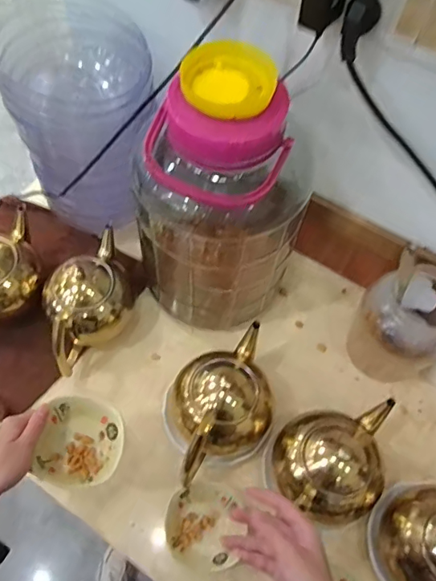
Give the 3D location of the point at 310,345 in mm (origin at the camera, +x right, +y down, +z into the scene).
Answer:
(141, 85, 752)

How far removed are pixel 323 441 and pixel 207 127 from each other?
387 millimetres

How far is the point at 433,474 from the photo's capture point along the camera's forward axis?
2.135 ft

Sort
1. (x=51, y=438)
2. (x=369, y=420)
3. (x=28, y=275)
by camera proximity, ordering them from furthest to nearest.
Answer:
(x=28, y=275), (x=369, y=420), (x=51, y=438)

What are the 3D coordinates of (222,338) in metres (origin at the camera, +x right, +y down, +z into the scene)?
(0.007, 0.070, 0.713)

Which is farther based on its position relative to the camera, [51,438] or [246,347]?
[246,347]

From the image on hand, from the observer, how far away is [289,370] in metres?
0.726

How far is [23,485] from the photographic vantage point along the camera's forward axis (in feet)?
3.894

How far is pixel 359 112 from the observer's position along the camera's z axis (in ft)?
1.979

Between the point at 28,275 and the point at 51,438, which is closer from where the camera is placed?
the point at 51,438

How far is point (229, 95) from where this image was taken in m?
0.499

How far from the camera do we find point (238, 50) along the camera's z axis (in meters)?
0.508

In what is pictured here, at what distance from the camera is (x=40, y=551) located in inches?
47.54

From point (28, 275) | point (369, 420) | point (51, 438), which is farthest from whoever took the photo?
point (28, 275)

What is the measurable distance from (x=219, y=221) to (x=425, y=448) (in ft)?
1.392

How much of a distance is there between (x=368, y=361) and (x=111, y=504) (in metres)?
0.423

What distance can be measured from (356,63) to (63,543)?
129.1 cm

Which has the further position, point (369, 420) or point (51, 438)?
point (369, 420)

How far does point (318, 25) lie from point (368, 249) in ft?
1.120

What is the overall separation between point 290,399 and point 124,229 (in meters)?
0.362

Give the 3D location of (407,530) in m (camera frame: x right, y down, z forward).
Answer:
(0.217, 0.276, 0.565)

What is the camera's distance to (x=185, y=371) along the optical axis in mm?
631

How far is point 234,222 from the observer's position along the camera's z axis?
0.565m
